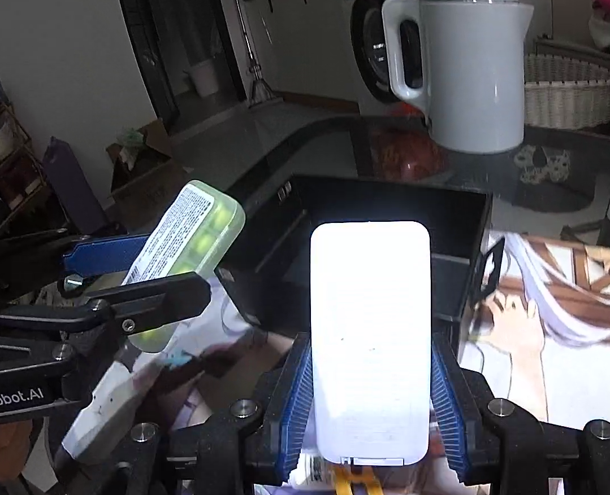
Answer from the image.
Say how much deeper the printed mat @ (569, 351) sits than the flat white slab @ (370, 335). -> around 75 millimeters
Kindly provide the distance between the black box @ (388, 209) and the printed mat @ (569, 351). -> around 177 millimeters
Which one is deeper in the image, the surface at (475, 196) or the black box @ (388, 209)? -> the black box @ (388, 209)
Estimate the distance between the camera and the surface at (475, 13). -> around 296 millimeters
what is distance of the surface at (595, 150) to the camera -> around 353 millimeters
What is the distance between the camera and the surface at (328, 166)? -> around 500 millimeters
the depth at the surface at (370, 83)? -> around 1359 millimeters
